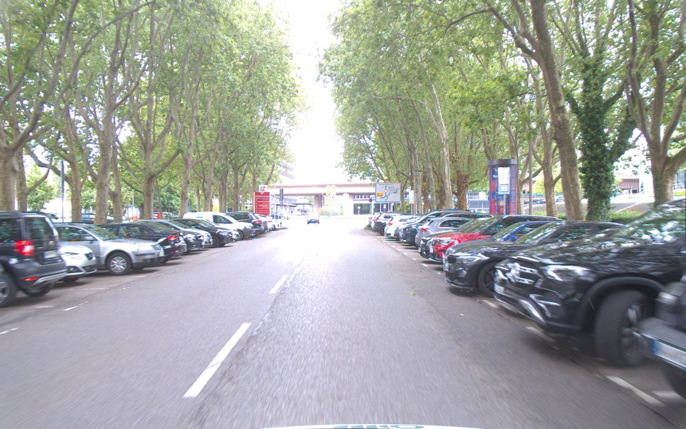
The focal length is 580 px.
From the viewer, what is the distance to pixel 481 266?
1081cm

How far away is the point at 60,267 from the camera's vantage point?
11245 mm

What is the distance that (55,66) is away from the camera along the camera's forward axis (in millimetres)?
17844

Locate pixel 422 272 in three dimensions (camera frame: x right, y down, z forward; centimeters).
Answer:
(193, 153, 1516)

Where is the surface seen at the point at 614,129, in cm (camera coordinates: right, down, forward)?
(1682, -492, 3654)

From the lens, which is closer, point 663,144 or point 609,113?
point 663,144

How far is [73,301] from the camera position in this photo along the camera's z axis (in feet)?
35.8

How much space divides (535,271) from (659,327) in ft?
6.91

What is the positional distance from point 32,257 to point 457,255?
26.0 feet

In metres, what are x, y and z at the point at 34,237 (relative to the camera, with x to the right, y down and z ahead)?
(-5.85, 0.47, 10.75)

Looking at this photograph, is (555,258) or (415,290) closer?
(555,258)

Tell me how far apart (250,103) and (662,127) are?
30214mm

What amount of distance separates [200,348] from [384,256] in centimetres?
1420

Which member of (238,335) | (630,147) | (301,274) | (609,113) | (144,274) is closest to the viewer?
(238,335)

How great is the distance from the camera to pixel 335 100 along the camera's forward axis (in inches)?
2167

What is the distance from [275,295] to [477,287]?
379 cm

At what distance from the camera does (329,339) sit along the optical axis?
6967 mm

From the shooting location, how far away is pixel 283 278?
13574 millimetres

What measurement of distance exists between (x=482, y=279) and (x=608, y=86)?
33.5 m

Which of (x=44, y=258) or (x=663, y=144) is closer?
(x=44, y=258)

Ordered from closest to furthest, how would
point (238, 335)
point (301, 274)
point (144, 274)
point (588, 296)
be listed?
1. point (588, 296)
2. point (238, 335)
3. point (301, 274)
4. point (144, 274)

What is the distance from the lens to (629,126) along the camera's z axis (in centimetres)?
3253

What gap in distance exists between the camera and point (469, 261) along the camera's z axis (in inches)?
432
